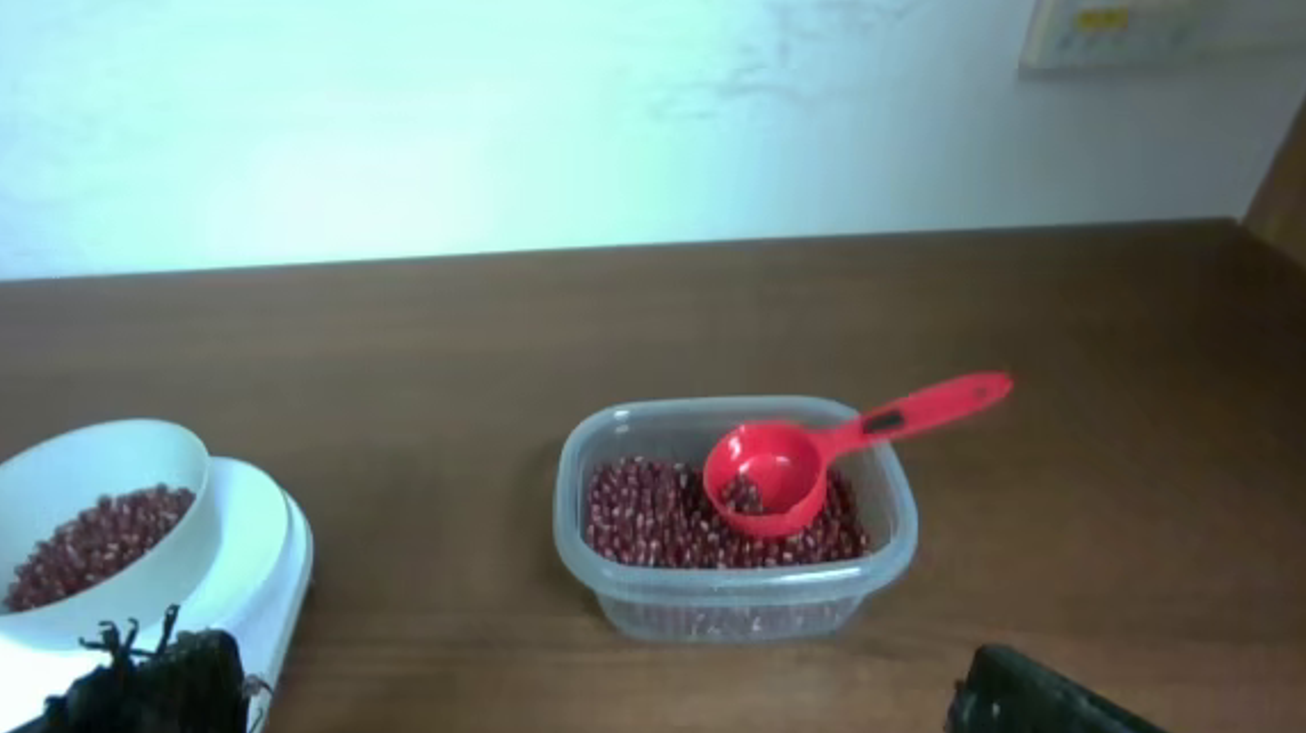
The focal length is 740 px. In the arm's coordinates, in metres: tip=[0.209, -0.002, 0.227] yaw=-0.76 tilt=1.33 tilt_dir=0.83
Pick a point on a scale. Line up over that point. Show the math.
Scale: at (1, 683)
Going straight down, the gripper lands: below the picture
Error right in the picture ≈ -0.297 m
Error up in the picture ≈ 0.133 m
Picture right, in the arm's axes = (cos(yaw), sin(yaw)) = (cos(-0.76), sin(-0.76)) = (0.725, -0.689)
Picture up, in the arm's axes = (-sin(yaw), cos(yaw)) = (0.689, 0.725)
Move = error right × picture right + error up × picture up = -0.297 × (0.725, -0.689) + 0.133 × (0.689, 0.725) = (-0.124, 0.301) m
New position = tip + move = (0.209, -0.002) + (-0.124, 0.301) = (0.085, 0.299) m
Distance to move = √((-0.124)² + 0.301²) = 0.326 m
Lined up to begin with (within 0.02 m)? 0.326 ≥ 0.02, so no
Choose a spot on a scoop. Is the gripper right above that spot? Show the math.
Scoop: at (782, 453)
Going straight down, the gripper lands: below the picture
Error right in the picture ≈ 0.077 m
Error up in the picture ≈ 0.234 m
Picture right, in the arm's axes = (cos(yaw), sin(yaw)) = (cos(-0.76), sin(-0.76)) = (0.725, -0.689)
Picture up, in the arm's axes = (-sin(yaw), cos(yaw)) = (0.689, 0.725)
Move = error right × picture right + error up × picture up = 0.077 × (0.725, -0.689) + 0.234 × (0.689, 0.725) = (0.217, 0.117) m
New position = tip + move = (0.209, -0.002) + (0.217, 0.117) = (0.426, 0.115) m
Distance to move = √(0.217² + 0.117²) = 0.247 m
Lined up (within 0.02 m)? 0.247 ≥ 0.02, so no
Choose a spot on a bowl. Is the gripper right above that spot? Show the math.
Bowl: at (110, 460)
Going straight down, the gripper lands: below the picture
Error right in the picture ≈ -0.277 m
Error up in the picture ≈ 0.233 m
Picture right, in the arm's axes = (cos(yaw), sin(yaw)) = (cos(-0.76), sin(-0.76)) = (0.725, -0.689)
Picture up, in the arm's axes = (-sin(yaw), cos(yaw)) = (0.689, 0.725)
Move = error right × picture right + error up × picture up = -0.277 × (0.725, -0.689) + 0.233 × (0.689, 0.725) = (-0.040, 0.360) m
New position = tip + move = (0.209, -0.002) + (-0.040, 0.360) = (0.169, 0.358) m
Distance to move = √((-0.040)² + 0.360²) = 0.362 m
Lined up (within 0.02 m)? 0.362 ≥ 0.02, so no
